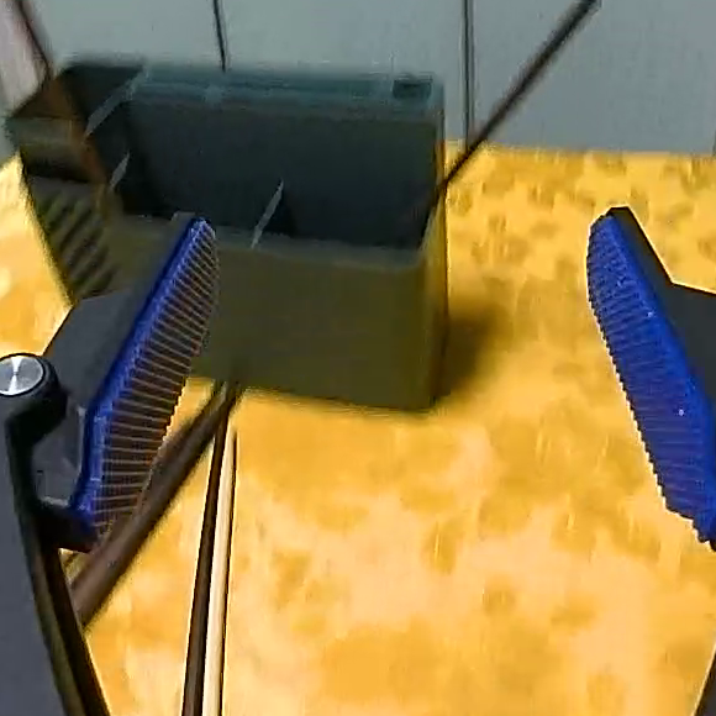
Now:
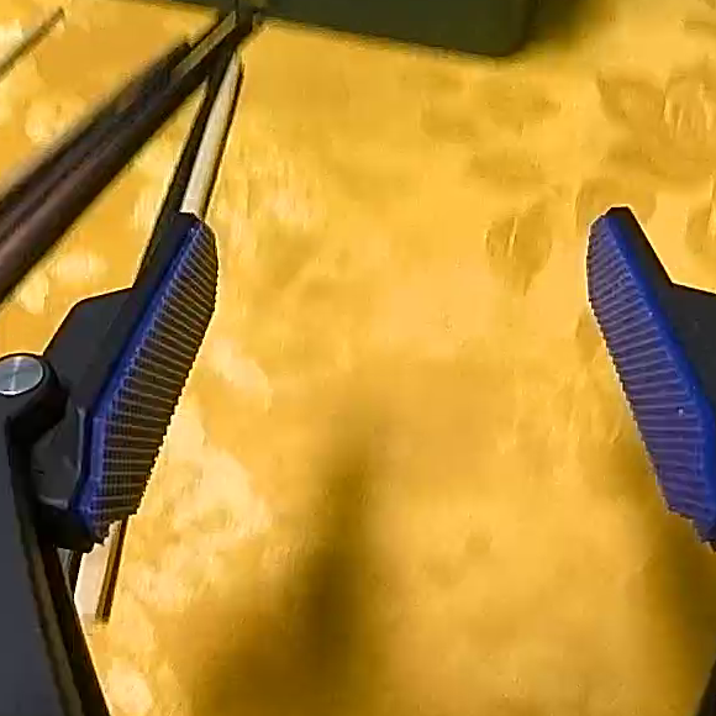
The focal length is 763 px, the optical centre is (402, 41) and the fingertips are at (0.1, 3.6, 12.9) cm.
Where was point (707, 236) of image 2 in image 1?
[567, 534]
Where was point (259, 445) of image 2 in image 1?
[292, 687]
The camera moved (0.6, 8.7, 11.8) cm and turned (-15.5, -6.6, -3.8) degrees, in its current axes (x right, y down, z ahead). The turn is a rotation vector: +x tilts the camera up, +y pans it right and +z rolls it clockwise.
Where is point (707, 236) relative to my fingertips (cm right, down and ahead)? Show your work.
Same point in image 1: (567, 534)
Lens distortion: noticeable, but triangulation still works here
Corrected for the turn = (567, 534) rotated by (15.5, 6.6, 3.8) degrees = (611, 300)
Parallax in x = 611 - 707 = -96 px
Pixels from centre = 611 - 402 = 209 px
Depth = (focal length * move right - pixels from centre * move ahead) / parallax = (763 * 0.6 - 209 * 11.8) / (-96) = (457.8 - 2466.2) / (-96) = -2008.4 / (-96) = 20.9 cm
Right of the camera: about 9.1 cm
Down from the camera: about 5.8 cm
Offset = (right, down, depth) - fingertips = (9.1, 5.8, 20.9) - (0.1, 3.6, 12.9) = (9.0, 2.2, 8.0) cm
Between the fingers? no
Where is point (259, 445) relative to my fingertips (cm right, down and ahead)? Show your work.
Same point in image 1: (292, 687)
Lens distortion: too large to triangulate
Depth by eye: about 16.8 cm
Right of the camera: about -3.5 cm
Down from the camera: about 10.0 cm
Offset = (right, down, depth) - fingertips = (-3.5, 10.0, 16.8) - (0.1, 3.6, 12.9) = (-3.6, 6.4, 3.9) cm
Between the fingers? no
